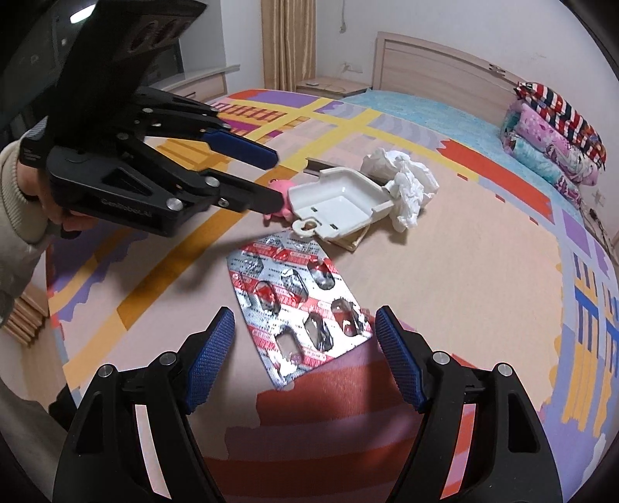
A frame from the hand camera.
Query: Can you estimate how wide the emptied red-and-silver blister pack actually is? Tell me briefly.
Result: I'd say 60 mm.
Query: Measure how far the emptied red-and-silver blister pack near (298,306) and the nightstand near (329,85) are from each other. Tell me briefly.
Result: Just about 1929 mm.
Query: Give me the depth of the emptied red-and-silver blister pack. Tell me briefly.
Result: That's 127 mm.
